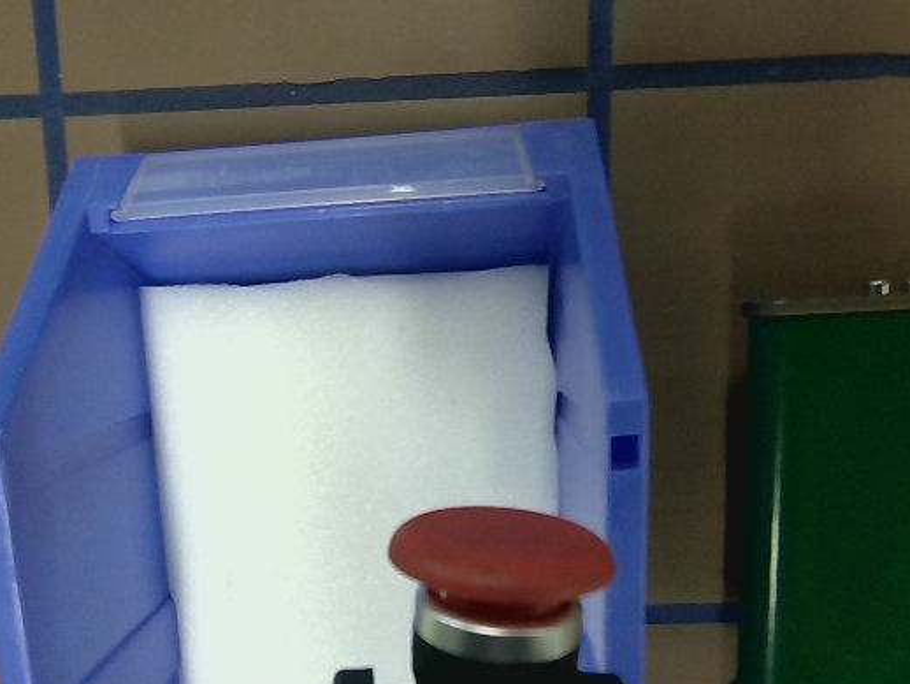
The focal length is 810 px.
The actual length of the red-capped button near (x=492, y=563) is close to 0.04 m.
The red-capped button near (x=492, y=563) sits 0.14 m from the camera.
